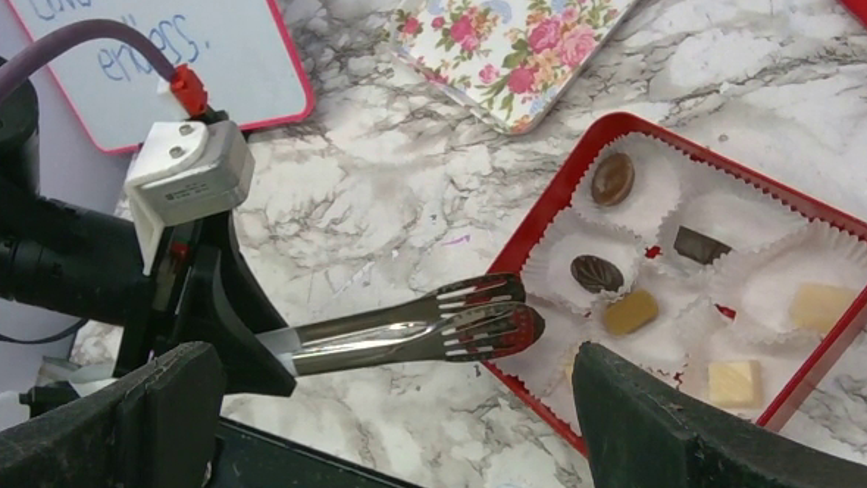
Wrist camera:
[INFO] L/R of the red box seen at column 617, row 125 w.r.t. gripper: Right.
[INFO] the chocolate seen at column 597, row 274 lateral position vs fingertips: Right 12.6 cm.
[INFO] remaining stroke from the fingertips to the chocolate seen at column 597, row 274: 19.4 cm.
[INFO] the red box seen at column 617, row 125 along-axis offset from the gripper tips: 26.1 cm.
